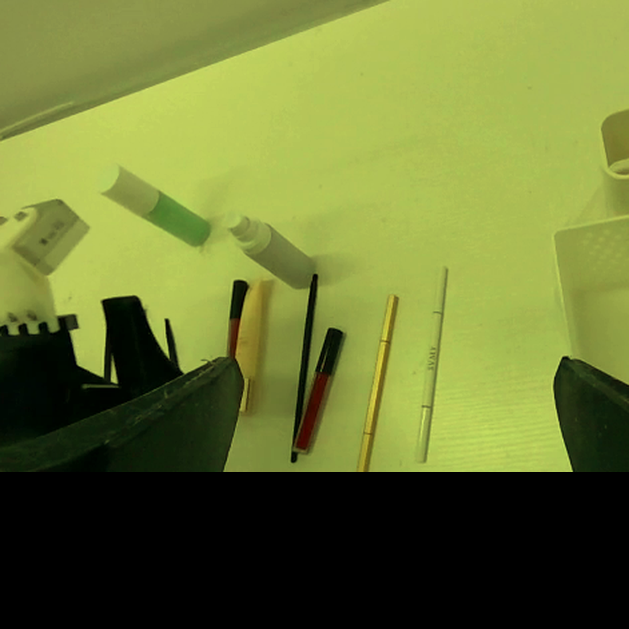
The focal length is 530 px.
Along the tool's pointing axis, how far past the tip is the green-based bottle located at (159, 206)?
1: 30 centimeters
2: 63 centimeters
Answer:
1
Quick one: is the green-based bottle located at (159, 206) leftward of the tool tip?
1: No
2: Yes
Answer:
2
